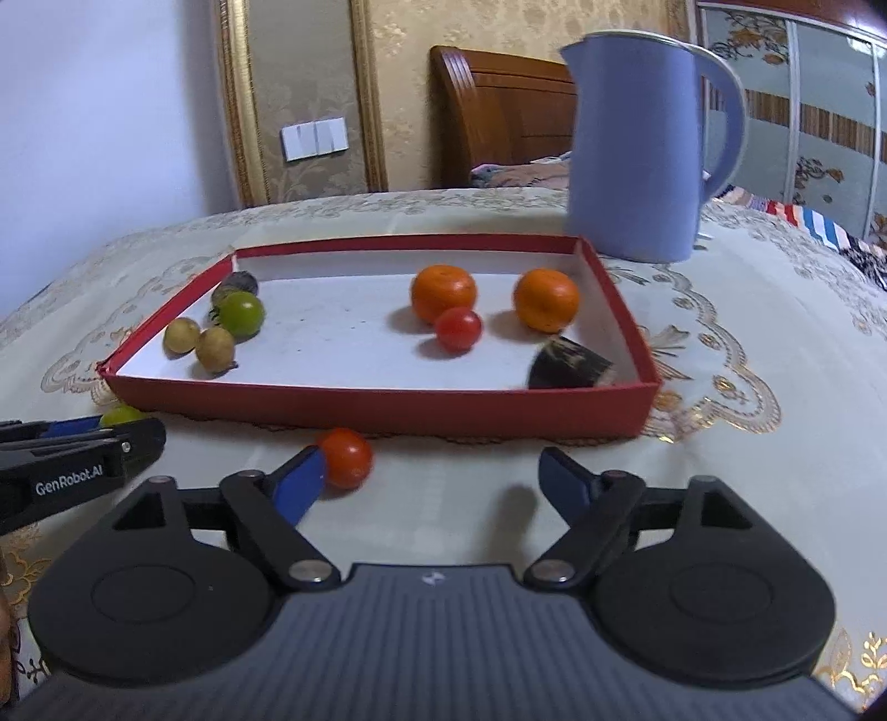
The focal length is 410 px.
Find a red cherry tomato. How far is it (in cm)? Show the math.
Pixel: (458, 329)
Edges: (437, 341), (481, 318)
Apparent size = √((481 − 437)² + (341 − 318)²) = 50 px
True size ≈ 2.9 cm
Depth = focal length × true size ÷ apparent size = 410 × 2.9 ÷ 50 = 23.8 cm
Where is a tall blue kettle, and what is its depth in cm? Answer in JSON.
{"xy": [638, 150], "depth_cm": 32.1}
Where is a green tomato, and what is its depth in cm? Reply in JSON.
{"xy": [241, 315], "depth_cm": 27.1}
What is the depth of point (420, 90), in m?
1.093
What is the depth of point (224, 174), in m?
0.915
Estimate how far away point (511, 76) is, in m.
1.183
